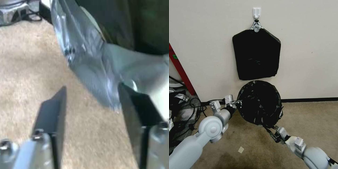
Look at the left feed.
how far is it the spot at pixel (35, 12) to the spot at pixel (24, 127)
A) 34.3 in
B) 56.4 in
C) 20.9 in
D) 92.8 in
C
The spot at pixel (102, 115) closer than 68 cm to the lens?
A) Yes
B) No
A
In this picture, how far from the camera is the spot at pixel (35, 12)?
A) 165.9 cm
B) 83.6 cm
B
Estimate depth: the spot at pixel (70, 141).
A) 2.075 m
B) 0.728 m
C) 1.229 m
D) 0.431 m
D
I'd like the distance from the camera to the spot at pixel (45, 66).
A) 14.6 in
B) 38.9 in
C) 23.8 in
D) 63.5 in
C
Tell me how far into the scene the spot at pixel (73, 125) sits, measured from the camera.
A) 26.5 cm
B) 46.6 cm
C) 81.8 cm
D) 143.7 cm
B
